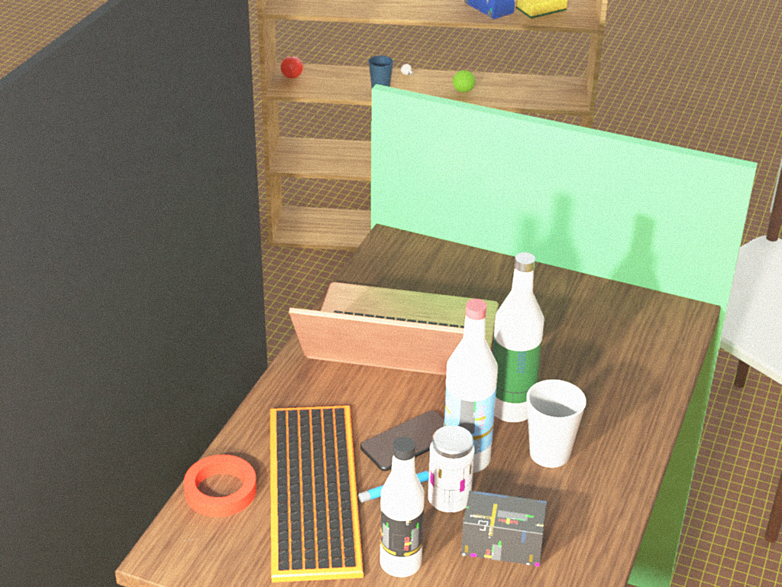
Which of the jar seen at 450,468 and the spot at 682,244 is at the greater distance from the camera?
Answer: the spot at 682,244
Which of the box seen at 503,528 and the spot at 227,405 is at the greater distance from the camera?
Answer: the spot at 227,405
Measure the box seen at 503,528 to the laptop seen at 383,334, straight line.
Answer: 0.40m
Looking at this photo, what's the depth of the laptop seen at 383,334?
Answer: 2.16m
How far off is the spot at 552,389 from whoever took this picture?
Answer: 2.11m
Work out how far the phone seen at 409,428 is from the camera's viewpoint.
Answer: 2.17m
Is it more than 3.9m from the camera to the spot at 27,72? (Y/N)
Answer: N
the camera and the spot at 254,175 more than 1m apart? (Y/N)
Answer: Y
